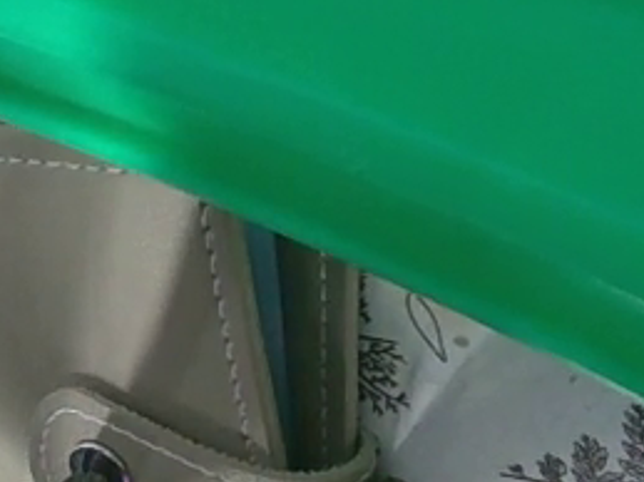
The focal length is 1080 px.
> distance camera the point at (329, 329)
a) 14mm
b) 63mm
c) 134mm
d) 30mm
c) 134mm
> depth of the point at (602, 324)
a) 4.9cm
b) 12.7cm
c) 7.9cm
c) 7.9cm
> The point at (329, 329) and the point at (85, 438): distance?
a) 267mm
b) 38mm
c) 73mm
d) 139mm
b) 38mm
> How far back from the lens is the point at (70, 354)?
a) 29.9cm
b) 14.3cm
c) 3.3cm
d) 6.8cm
b) 14.3cm
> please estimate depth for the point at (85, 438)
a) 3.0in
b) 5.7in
b) 5.7in
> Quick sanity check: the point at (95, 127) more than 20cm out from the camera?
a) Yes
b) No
b) No
